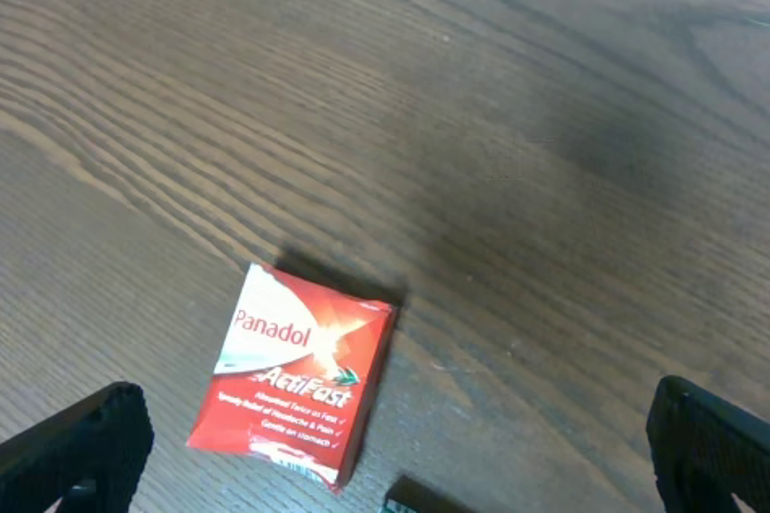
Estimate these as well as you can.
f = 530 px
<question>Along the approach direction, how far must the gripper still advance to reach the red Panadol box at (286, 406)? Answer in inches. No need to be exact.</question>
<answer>4 inches</answer>
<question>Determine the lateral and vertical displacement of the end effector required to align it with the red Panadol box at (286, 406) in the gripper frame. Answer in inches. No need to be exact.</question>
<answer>2 inches left and 4 inches down</answer>
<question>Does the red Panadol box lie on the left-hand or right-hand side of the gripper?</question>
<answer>Left</answer>
